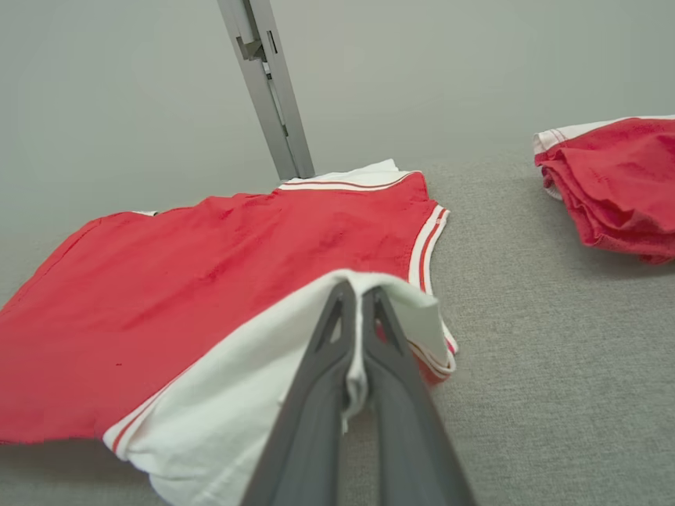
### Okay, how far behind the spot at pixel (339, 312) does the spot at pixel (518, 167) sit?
12.0 inches

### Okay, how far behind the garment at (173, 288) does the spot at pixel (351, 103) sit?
14.9 inches

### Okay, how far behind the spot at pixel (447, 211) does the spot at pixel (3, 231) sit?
22.0 inches

